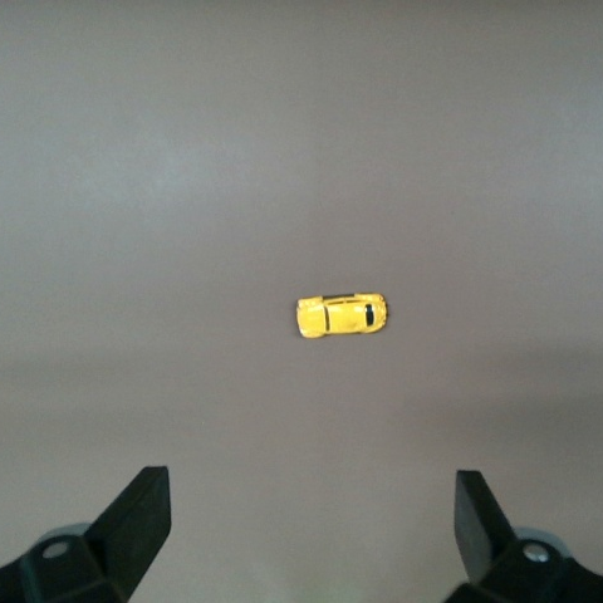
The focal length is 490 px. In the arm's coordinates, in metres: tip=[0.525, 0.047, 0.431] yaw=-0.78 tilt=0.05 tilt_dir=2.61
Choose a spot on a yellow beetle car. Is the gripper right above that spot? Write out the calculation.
Yellow beetle car: pixel (352, 313)
Where the gripper would land: (352, 310)
Offset right in the image ~ 0.001 m
Offset up in the image ~ -0.004 m
Image right, in the arm's axes = (cos(yaw), sin(yaw)) = (cos(-0.78), sin(-0.78)) = (0.711, -0.703)
Image up, in the arm's axes = (-sin(yaw), cos(yaw)) = (0.703, 0.711)
Move = offset right * image right + offset up * image up = 0.001 * (0.711, -0.703) + (-0.004) * (0.703, 0.711) = (-0.002, -0.004) m
Goal = tip + move = (0.525, 0.047) + (-0.002, -0.004) = (0.523, 0.043) m
Length of the move = sqrt((-0.002)**2 + (-0.004)**2) = 0.004 m
Lined up (within 0.02 m)? 0.004 < 0.02, so yes
